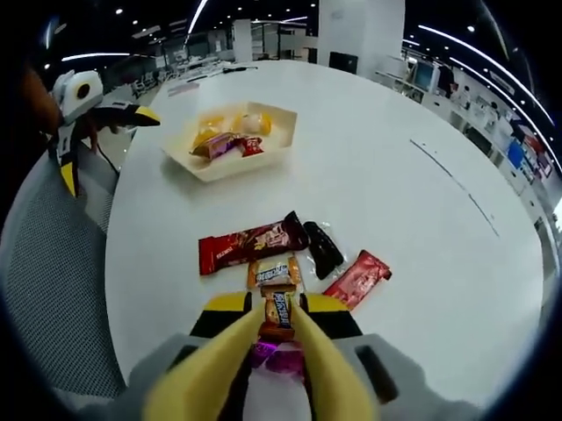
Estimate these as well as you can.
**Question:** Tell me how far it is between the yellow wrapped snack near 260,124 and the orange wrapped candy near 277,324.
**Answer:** around 27.2 centimetres

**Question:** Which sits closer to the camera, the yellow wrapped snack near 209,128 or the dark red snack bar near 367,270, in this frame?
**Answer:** the dark red snack bar

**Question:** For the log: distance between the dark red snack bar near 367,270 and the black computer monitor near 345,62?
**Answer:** around 286.8 centimetres

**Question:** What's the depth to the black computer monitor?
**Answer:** around 182.2 centimetres

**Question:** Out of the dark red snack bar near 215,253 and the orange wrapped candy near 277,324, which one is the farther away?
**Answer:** the dark red snack bar

